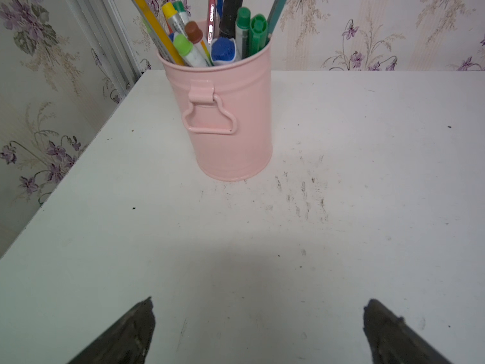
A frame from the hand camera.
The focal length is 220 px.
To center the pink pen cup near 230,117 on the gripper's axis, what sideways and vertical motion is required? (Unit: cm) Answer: It's 2.2 centimetres left and 5.9 centimetres up in the gripper's frame.
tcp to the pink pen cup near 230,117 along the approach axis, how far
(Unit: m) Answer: About 0.116 metres, forward only.
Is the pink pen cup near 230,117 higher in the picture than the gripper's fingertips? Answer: Yes.
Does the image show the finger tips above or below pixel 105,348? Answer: In the image, the finger tips are above pixel 105,348.
